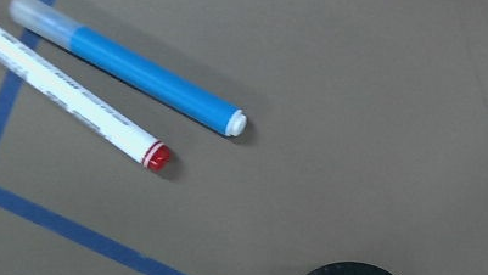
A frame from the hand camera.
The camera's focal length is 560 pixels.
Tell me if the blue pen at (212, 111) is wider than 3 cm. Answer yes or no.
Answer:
no
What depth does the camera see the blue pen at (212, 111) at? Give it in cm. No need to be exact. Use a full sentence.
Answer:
From the lens, the blue pen at (212, 111) is about 29 cm away.
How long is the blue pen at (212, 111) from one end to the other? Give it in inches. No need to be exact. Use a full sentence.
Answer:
The longest measurement of the blue pen at (212, 111) is around 5 in.
